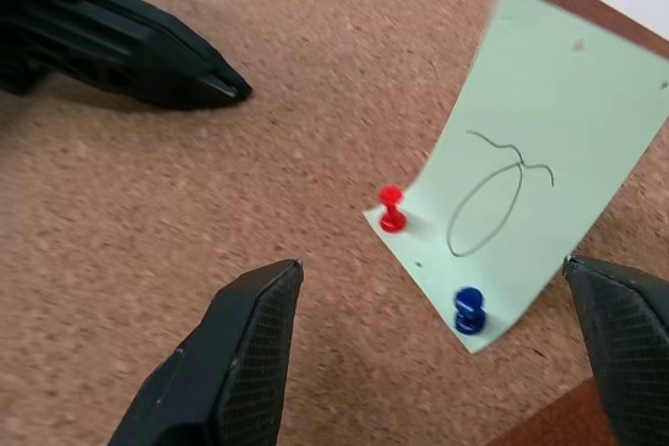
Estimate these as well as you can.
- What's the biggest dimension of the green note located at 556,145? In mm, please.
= 74
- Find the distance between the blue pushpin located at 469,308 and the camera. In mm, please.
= 109
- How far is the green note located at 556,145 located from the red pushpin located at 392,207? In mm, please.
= 44
